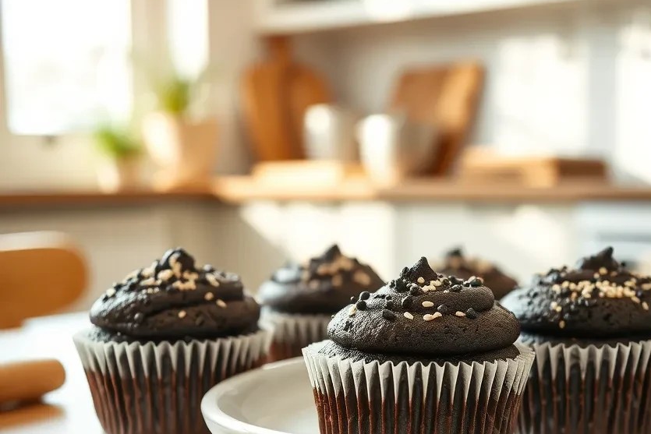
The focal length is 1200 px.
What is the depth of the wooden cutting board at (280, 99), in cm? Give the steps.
Endpoints: (286, 37), (286, 161)
Actual span ≈ 16.0 cm
Span in the image = 161 - 37 = 124 px
Depth = focal length × actual span / span in the image = 1200 × 16.0 / 124 = 154.8 cm
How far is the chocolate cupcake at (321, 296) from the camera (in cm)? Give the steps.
Endpoints: (270, 360), (370, 266)
Actual span ≈ 5.7 cm
Span in the image = √((370 - 270)² + (360 - 266)²) = 137 px
Depth = focal length × actual span / span in the image = 1200 × 5.7 / 137 = 49.9 cm
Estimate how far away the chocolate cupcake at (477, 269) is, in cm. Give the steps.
Endpoints: (443, 256), (514, 290)
Actual span ≈ 3.4 cm
Span in the image = √((514 - 443)² + (290 - 256)²) = 79 px
Depth = focal length × actual span / span in the image = 1200 × 3.4 / 79 = 51.6 cm
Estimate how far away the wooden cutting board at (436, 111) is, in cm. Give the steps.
Endpoints: (437, 64), (437, 177)
Actual span ≈ 13.6 cm
Span in the image = 177 - 64 = 113 px
Depth = focal length × actual span / span in the image = 1200 × 13.6 / 113 = 144.4 cm
